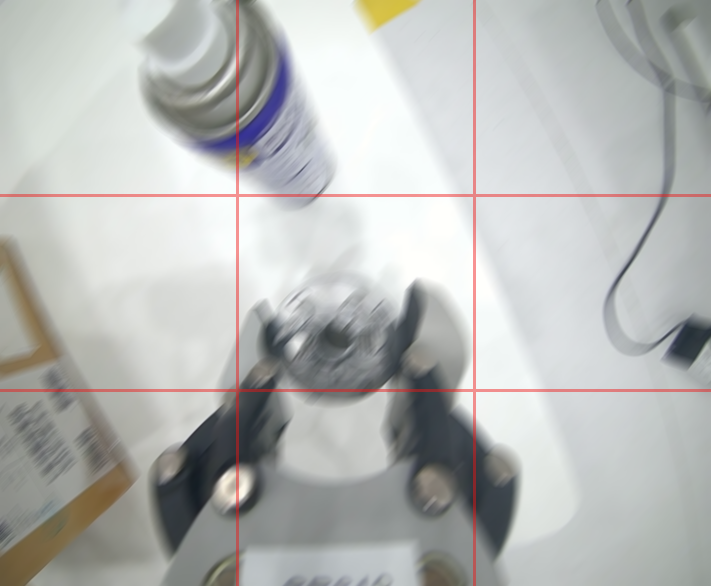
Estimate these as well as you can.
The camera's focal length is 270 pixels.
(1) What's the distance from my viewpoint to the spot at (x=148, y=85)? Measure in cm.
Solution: 6.9 cm
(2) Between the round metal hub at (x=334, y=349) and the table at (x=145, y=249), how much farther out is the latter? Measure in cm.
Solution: 8.3 cm
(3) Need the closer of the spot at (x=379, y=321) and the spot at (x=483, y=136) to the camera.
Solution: The spot at (x=379, y=321)
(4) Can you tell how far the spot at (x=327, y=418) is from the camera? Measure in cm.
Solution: 18.8 cm
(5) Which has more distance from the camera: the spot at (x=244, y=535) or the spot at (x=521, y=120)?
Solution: The spot at (x=521, y=120)
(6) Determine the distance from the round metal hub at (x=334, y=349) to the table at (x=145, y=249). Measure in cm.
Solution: 16.8 cm
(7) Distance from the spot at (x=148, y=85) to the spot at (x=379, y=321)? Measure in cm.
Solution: 10.0 cm
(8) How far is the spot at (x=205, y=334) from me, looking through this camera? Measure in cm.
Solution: 18.9 cm
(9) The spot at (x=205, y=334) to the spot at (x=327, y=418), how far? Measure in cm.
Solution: 10.4 cm
